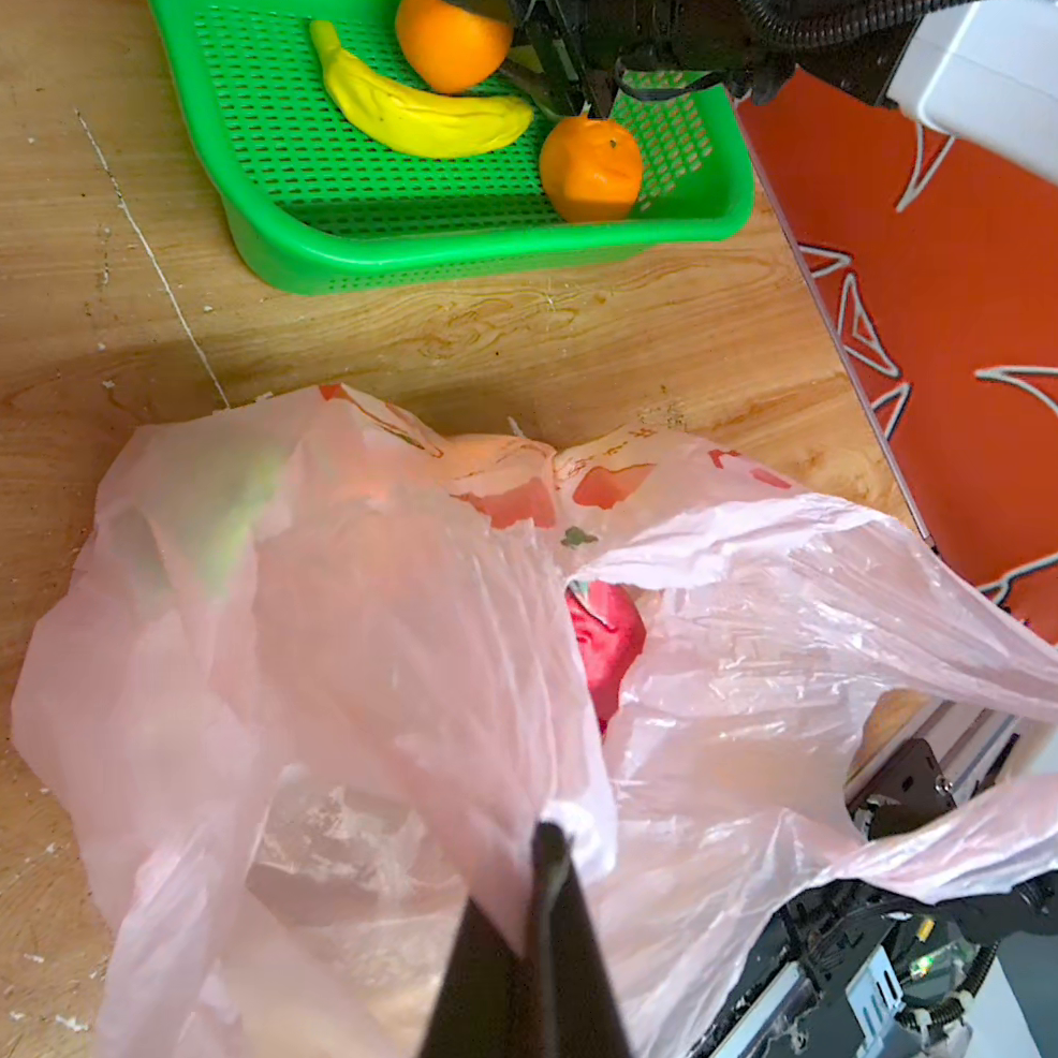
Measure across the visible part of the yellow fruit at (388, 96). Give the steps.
Actual size: about 13.1 cm
Edges: (322, 71), (508, 144)
Size in the image = sqrt((508 - 322)^2 + (144 - 71)^2) = 200 px
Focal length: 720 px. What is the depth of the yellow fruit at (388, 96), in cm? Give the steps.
Distance = focal length * actual size / size in the image = 720 * 13.1 / 200 = 47.2 cm
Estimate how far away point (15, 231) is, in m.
0.349
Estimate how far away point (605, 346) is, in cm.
53.2
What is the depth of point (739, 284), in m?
0.642
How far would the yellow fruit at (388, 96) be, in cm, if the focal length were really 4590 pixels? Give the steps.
Distance = focal length * actual size / size in the image = 4590 * 13.1 / 200 = 300.6 cm
